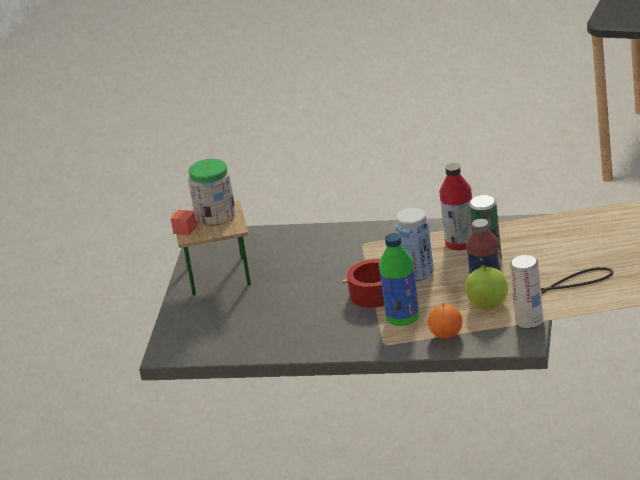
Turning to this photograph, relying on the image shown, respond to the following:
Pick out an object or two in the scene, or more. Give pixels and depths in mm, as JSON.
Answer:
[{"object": "jar", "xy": [211, 192], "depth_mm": 4700}]

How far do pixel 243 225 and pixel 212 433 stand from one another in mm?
1064

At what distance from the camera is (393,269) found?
4517mm

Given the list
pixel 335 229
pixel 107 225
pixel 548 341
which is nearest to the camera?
pixel 548 341

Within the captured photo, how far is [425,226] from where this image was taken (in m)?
4.660

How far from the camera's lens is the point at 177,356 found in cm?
458.6

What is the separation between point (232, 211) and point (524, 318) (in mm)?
638

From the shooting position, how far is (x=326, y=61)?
7295 mm

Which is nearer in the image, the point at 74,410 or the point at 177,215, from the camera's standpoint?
the point at 177,215

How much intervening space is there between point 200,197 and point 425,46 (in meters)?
2.692

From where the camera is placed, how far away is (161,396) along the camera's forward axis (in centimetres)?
583.6

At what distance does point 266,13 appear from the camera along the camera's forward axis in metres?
7.643

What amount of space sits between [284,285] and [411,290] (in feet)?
1.049

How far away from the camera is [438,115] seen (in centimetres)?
690.5

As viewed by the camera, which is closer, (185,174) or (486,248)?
(486,248)

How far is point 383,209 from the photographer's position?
6.481 meters

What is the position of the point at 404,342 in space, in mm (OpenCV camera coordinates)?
(158, 192, 4529)

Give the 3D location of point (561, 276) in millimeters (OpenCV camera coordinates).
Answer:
(465, 70, 4660)
